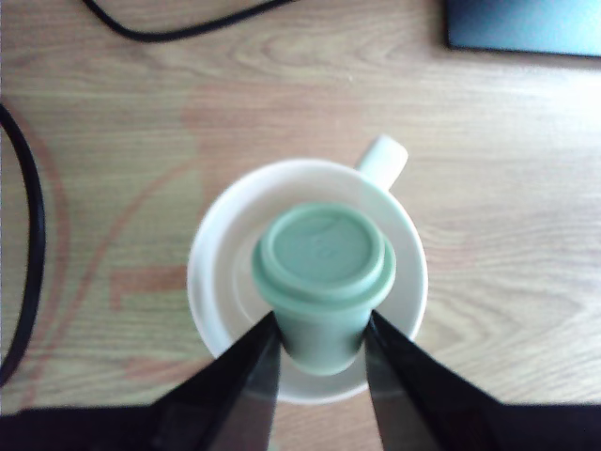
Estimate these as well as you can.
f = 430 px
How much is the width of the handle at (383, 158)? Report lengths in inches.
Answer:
0.6 inches
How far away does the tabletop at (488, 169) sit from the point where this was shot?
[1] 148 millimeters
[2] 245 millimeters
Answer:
2
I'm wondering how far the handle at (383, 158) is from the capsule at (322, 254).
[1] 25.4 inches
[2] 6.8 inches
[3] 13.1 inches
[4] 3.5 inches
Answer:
4
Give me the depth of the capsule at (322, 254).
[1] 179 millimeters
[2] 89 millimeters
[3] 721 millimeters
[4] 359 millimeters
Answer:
2
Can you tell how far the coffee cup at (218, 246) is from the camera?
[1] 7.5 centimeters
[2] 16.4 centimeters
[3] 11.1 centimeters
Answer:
2
